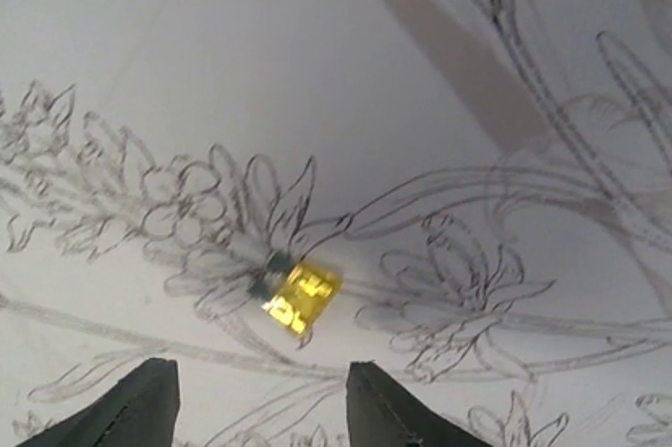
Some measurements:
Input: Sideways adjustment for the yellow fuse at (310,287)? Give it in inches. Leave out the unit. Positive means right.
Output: 0.6
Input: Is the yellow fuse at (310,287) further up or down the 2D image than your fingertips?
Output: up
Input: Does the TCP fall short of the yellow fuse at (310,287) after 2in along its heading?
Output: no
